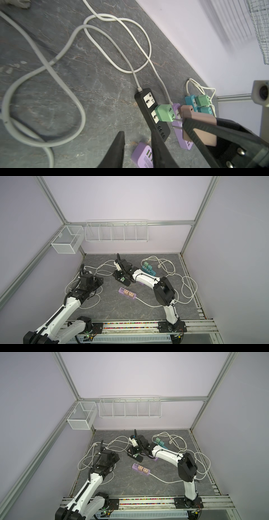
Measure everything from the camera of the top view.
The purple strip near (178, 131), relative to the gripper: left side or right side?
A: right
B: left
A
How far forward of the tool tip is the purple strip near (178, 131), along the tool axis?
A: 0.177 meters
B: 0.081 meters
A
